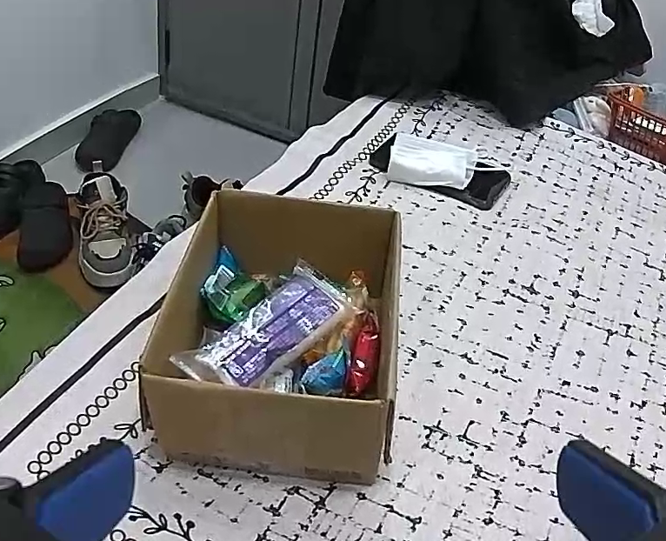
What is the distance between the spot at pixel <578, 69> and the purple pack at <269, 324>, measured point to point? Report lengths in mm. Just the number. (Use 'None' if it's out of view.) 735
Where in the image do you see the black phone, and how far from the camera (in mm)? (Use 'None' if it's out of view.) <487, 187>, 725 millimeters
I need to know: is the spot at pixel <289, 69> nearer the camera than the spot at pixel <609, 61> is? nope
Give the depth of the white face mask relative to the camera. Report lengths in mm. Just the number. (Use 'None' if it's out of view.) 708
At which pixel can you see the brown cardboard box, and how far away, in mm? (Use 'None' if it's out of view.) <261, 429>, 393 millimeters
